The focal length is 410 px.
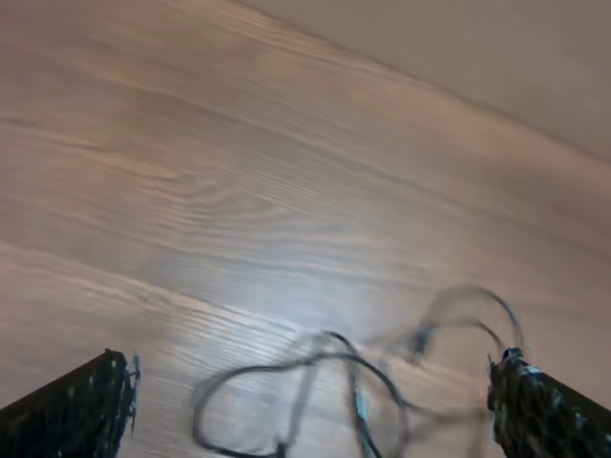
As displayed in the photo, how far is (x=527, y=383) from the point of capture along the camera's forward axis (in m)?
0.082

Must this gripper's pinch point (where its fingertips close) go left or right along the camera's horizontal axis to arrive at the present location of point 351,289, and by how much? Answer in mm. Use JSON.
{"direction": "right", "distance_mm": 49}

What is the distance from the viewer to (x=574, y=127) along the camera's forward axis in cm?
58.9

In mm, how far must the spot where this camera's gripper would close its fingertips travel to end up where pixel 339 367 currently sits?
348

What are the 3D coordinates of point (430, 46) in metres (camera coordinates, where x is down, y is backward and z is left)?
(-0.237, -0.529, -0.163)

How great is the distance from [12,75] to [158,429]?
0.385 meters

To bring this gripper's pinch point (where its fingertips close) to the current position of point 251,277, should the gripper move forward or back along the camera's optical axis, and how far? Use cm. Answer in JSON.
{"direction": "forward", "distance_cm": 33.5}

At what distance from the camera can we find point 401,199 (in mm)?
507

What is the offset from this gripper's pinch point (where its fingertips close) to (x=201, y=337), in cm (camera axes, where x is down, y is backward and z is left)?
(7.1, -30.5, 10.1)

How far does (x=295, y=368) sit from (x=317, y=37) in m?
0.421

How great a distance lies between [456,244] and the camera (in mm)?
506

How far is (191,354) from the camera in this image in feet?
1.292

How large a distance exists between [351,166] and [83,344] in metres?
0.339

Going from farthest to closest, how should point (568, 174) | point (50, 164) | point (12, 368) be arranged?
point (568, 174)
point (50, 164)
point (12, 368)

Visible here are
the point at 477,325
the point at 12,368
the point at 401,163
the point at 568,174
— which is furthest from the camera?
the point at 568,174

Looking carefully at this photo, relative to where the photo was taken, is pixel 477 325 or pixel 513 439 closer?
pixel 513 439

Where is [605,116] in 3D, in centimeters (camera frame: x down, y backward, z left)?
(-15.7, -55.7, -41.7)

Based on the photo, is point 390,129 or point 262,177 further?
point 390,129

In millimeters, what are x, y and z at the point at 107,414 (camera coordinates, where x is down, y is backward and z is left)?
(39, -87, 41)

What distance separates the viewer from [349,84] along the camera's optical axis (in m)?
0.543

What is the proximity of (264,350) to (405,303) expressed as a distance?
0.167m

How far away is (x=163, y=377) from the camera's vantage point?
38.2 cm

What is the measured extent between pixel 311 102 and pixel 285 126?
52mm

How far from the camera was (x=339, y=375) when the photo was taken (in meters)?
0.422

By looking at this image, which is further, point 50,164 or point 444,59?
point 444,59

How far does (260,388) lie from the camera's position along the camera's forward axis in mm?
399

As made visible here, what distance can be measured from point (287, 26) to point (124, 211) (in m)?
0.323
